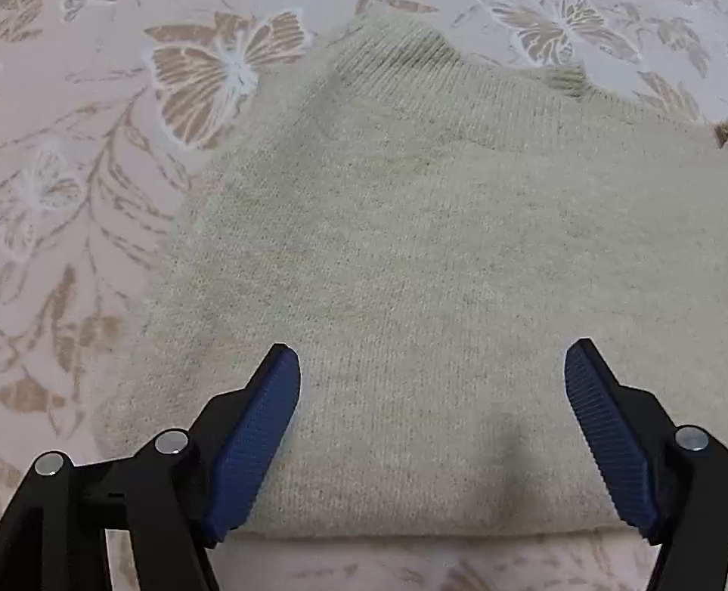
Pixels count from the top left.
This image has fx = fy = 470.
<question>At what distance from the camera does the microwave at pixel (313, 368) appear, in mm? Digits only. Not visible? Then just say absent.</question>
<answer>absent</answer>
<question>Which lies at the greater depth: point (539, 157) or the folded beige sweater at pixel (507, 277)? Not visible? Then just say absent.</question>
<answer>point (539, 157)</answer>
